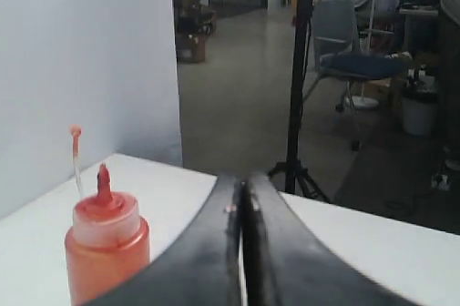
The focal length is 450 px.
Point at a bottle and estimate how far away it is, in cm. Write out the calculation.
Location: (107, 241)
Edges: (66, 238), (148, 229)
Size in pixels = √((148 - 66)² + (238 - 229)²) = 82 px
Physical size ≈ 6.8 cm
Depth = focal length · physical size / size in pixels = 450 · 6.8 / 82 = 37.3 cm
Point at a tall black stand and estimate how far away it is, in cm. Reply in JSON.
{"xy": [297, 174], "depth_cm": 176.3}
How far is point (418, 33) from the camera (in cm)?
418.5
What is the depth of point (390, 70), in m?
3.236
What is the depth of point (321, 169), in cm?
288.1
